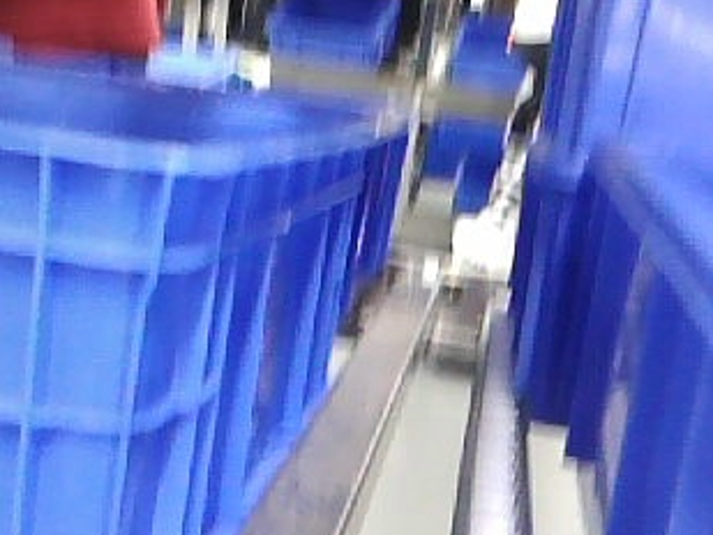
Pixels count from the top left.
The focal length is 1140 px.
The 3D distance between point (649, 522) and point (81, 533) comes to 6.6 inches.
Point (81, 533) sits 12.7 inches from the camera.
The vector from point (5, 227) to point (8, 372) has a length of 1.6 inches.
The depth offset of point (589, 473) relative to point (40, 305) is 10.6 inches.
Relative to the camera, point (5, 227) sits at a depth of 11.8 inches.
distance from point (40, 305) to point (589, 473) is roughly 13.7 inches
In camera coordinates, point (649, 522) has a depth of 13.6 inches.
